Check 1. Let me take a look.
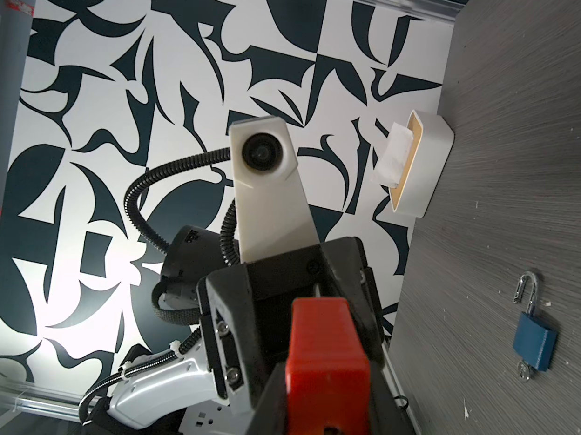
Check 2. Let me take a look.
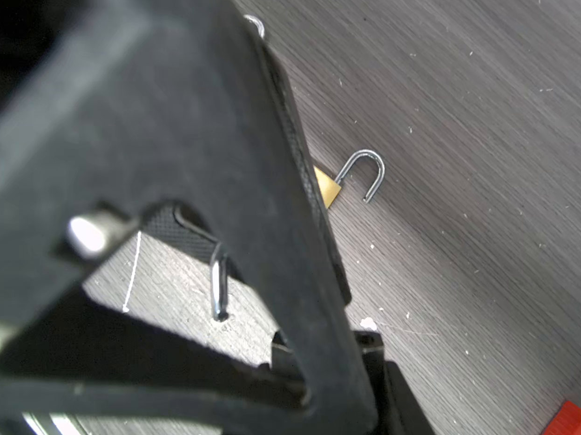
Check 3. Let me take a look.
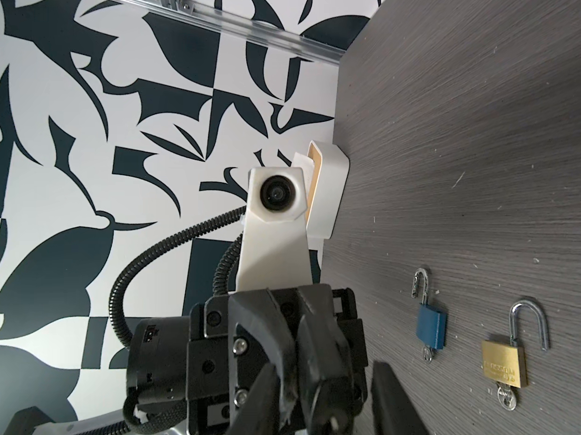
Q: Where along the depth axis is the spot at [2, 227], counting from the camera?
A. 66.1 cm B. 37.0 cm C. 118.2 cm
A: A. 66.1 cm
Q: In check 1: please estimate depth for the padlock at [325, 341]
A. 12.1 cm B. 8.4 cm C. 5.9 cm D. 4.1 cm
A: B. 8.4 cm
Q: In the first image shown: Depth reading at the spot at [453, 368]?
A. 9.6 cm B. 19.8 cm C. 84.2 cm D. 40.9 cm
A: D. 40.9 cm
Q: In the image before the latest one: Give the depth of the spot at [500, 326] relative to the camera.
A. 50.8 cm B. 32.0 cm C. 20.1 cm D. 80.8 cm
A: C. 20.1 cm
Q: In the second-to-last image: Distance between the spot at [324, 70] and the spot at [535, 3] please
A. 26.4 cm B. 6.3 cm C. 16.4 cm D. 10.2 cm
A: C. 16.4 cm
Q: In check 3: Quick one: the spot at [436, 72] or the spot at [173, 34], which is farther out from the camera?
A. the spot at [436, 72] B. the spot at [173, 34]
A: B. the spot at [173, 34]
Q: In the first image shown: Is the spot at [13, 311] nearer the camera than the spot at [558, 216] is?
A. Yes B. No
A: B. No
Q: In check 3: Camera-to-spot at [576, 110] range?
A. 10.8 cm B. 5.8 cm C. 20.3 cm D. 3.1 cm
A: C. 20.3 cm
